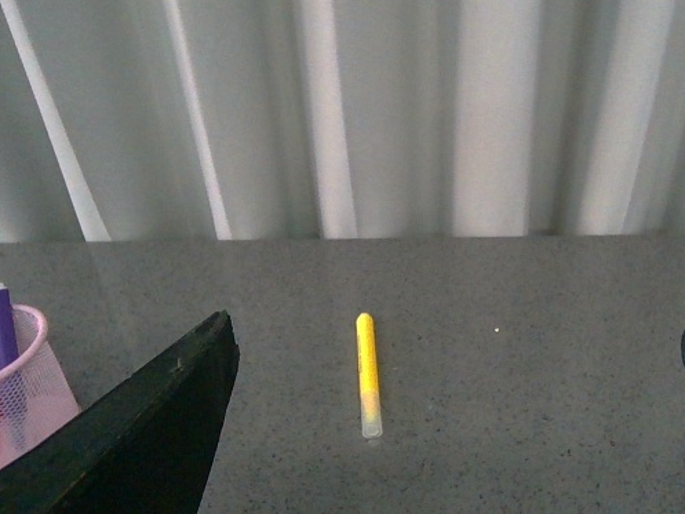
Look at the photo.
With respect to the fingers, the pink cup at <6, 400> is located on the left.
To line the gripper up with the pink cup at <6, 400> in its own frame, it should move 0.259m to the left and 0.204m down.
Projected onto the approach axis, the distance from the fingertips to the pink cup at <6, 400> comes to 0.157m.
